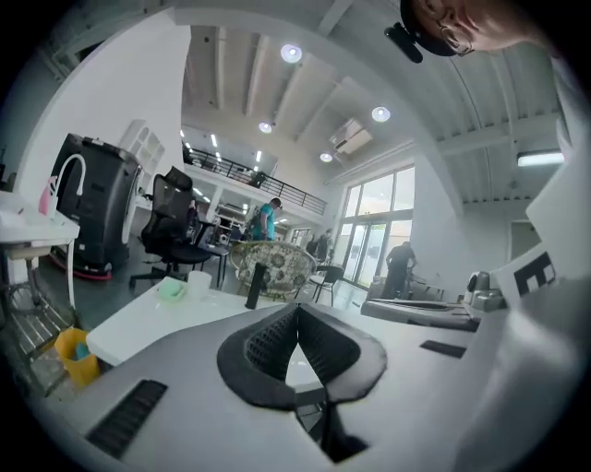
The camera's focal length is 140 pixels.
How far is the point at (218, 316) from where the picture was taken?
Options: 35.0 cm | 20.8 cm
35.0 cm

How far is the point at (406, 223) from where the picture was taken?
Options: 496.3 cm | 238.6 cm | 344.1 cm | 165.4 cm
344.1 cm

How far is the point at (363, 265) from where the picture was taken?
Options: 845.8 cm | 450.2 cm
450.2 cm

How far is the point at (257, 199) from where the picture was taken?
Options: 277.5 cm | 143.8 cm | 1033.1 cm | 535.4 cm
535.4 cm

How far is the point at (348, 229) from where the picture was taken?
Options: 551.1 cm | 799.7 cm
551.1 cm

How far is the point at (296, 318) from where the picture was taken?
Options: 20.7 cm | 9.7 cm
9.7 cm

